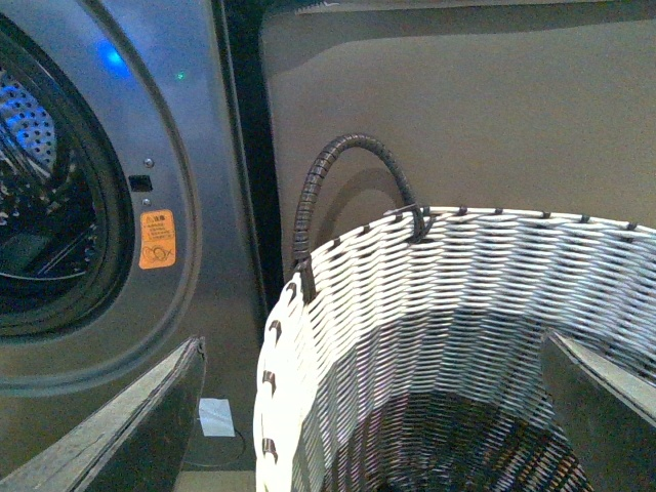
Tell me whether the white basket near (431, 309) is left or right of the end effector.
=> Right.
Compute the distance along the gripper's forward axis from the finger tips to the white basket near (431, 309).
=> 273 millimeters.
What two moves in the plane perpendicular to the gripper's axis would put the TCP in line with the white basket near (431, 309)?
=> Right by 101 millimeters; down by 203 millimeters.
